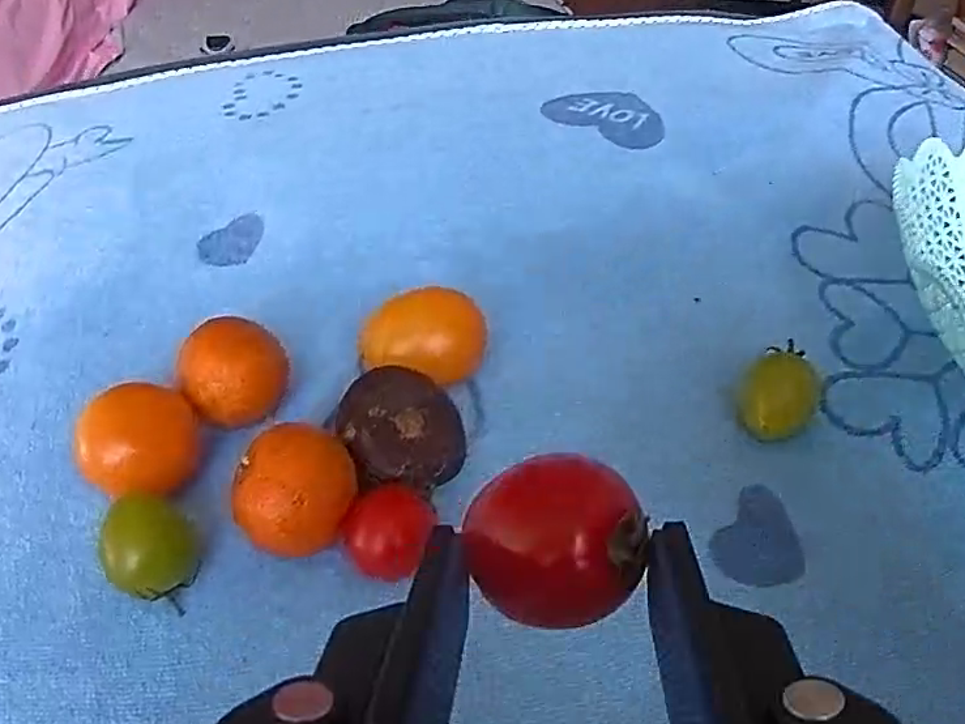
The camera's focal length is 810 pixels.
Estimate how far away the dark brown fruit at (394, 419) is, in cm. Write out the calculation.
Physical size ≈ 4.1 cm
Edge pixels: (365, 372), (435, 485)
Apparent size = √((435 - 365)² + (485 - 372)²) = 133 px
Distance = focal length · physical size / apparent size = 810 · 4.1 / 133 = 25.0 cm
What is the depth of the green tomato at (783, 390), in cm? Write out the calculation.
Physical size ≈ 3.1 cm
Edge pixels: (739, 423), (814, 369)
Apparent size = √((814 - 739)² + (423 - 369)²) = 92 px
Distance = focal length · physical size / apparent size = 810 · 3.1 / 92 = 27.3 cm
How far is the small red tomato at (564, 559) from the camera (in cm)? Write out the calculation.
Physical size ≈ 2.6 cm
Edge pixels: (517, 466), (595, 621)
Apparent size = √((595 - 517)² + (621 - 466)²) = 174 px
Distance = focal length · physical size / apparent size = 810 · 2.6 / 174 = 12.1 cm
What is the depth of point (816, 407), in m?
0.26
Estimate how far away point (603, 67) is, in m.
0.49
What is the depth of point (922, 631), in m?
0.21
